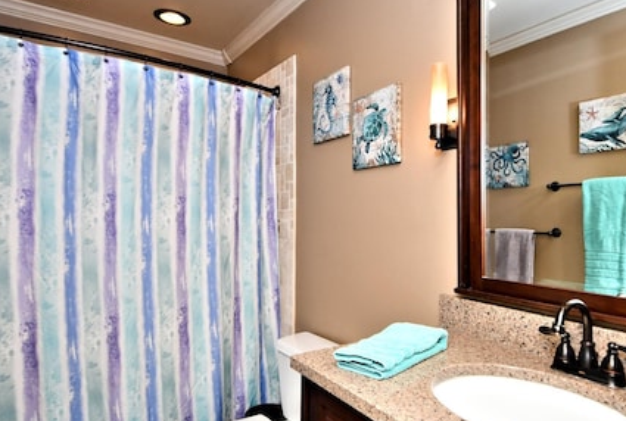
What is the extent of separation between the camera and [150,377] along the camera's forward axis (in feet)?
6.86

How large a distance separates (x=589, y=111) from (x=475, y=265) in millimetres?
554

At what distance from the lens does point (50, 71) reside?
1.98 metres

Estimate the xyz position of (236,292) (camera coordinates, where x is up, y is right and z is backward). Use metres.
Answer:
(-0.44, -0.39, -2.32)

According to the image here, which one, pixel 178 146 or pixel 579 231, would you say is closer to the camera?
pixel 579 231

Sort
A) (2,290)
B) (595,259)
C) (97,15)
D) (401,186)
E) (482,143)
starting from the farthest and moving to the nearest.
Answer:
(97,15), (2,290), (401,186), (482,143), (595,259)

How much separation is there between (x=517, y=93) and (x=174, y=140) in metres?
1.61

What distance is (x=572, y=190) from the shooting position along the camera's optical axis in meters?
1.08

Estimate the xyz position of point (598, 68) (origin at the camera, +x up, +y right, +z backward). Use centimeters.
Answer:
(38, 76, -102)

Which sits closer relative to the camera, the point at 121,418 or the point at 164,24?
the point at 121,418

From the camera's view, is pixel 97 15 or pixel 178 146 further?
pixel 97 15

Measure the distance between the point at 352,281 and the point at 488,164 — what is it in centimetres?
85

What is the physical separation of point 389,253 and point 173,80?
1.37 m

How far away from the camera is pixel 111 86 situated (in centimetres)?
206

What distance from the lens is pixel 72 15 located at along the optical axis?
2.88 meters

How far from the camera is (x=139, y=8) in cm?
270

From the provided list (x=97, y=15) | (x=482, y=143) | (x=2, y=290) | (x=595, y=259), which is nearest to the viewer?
(x=595, y=259)

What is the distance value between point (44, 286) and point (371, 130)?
1.52 metres

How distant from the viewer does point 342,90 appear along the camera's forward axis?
1.94 m

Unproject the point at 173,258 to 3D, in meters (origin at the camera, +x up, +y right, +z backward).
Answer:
(-0.23, -0.66, -2.16)

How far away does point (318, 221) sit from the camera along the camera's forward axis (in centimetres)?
216

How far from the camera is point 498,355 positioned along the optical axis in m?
1.06

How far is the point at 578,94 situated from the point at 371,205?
889 mm
